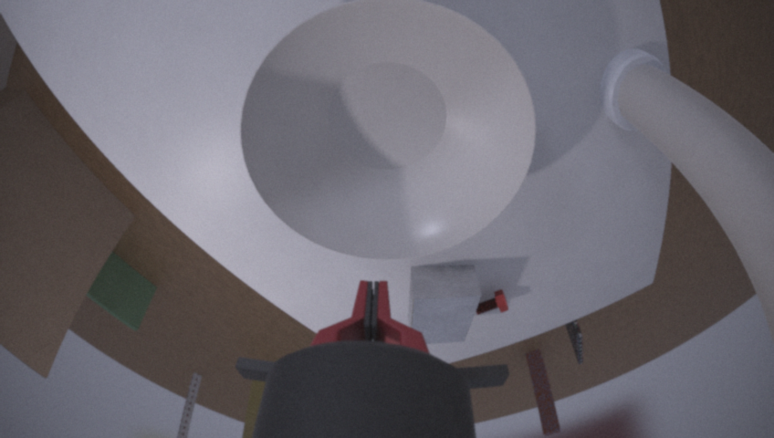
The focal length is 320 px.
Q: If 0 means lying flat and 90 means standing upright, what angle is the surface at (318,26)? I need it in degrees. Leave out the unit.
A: 61
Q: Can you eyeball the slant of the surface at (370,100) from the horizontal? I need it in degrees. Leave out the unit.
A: 0
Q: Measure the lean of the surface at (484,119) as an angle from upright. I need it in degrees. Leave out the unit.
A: 46
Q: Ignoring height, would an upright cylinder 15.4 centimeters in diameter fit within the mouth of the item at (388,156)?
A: Yep.
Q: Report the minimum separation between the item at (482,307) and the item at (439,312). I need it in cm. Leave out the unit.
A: 1.5
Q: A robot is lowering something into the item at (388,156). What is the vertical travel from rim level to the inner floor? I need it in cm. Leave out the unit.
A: 7.0
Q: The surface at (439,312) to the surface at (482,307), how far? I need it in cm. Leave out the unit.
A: 9.9
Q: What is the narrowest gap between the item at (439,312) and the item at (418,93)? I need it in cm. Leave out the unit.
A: 10.3
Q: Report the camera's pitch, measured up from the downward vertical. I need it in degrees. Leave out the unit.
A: 41
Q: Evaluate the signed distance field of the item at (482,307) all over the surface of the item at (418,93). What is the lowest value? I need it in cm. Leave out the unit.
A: 21.3
